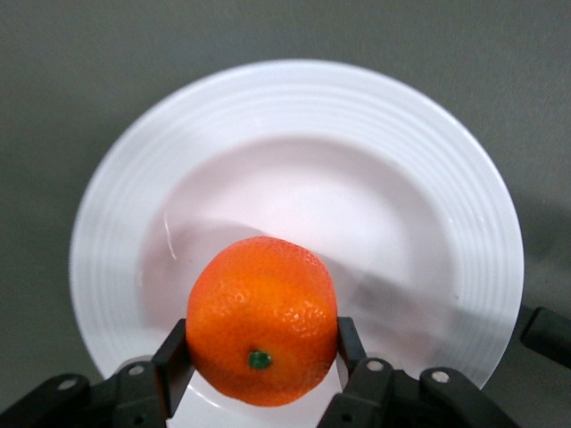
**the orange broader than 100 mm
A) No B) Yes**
A

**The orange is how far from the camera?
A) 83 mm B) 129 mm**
B

